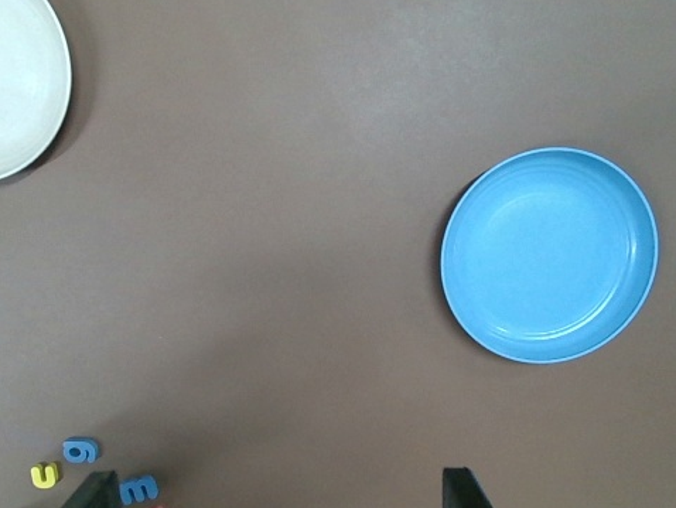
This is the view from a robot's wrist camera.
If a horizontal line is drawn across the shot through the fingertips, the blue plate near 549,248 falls above it.
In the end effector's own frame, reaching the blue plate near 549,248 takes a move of 23.1 cm right, 4.7 cm up and 35.4 cm forward.
